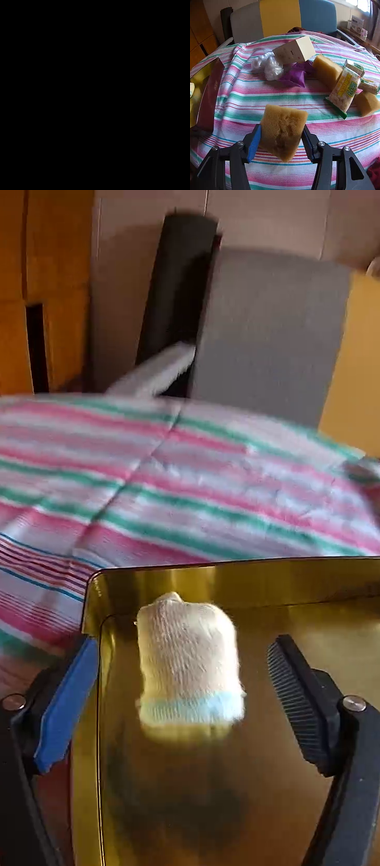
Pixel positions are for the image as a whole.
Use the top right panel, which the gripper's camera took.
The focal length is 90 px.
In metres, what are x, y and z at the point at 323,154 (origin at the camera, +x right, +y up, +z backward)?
(0.031, -0.046, -0.055)

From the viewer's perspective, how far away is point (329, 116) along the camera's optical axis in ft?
0.507

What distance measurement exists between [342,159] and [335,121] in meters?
0.106

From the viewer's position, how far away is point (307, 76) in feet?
0.718

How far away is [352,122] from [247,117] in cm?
21.3

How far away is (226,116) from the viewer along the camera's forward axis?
150mm

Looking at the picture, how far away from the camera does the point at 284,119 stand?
10.1cm

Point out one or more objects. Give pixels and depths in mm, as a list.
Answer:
- snack bag (344, 93): 150 mm
- sponge (283, 130): 97 mm
- green carton (354, 68): 210 mm
- striped sheet (281, 93): 190 mm

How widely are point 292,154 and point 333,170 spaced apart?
0.291 feet

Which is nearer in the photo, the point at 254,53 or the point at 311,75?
the point at 311,75

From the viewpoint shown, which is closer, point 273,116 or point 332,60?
point 273,116

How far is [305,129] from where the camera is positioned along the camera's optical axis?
0.093 metres

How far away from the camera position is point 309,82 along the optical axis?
0.207 m

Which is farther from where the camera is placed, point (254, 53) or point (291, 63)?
point (254, 53)

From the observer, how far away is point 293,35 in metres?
0.316

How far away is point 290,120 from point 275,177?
0.100 meters

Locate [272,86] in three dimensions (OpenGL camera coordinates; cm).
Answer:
(-2.9, 1.9, -20.3)

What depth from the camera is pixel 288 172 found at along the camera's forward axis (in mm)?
100
